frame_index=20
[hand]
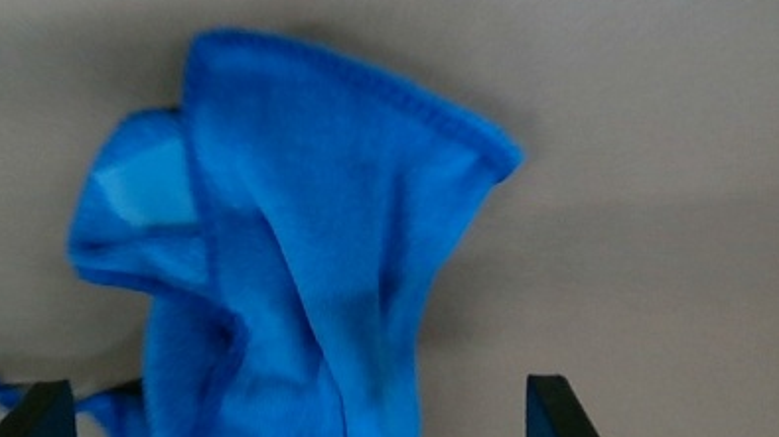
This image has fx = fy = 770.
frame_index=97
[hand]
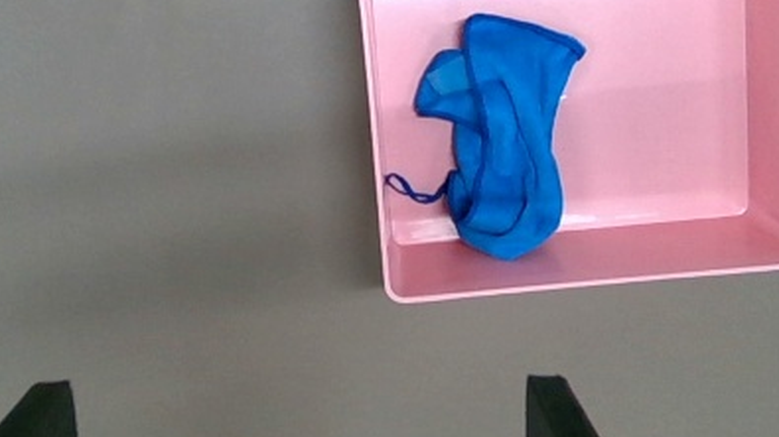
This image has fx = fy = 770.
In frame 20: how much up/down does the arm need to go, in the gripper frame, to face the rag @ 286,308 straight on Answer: Measured in the wrist cam image, the rag @ 286,308's vertical distance from the end effector's aim line is 4 millimetres up.
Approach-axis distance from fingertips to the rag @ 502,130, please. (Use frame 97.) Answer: Projected onto the approach axis, the distance from the fingertips to the rag @ 502,130 comes to 429 millimetres.
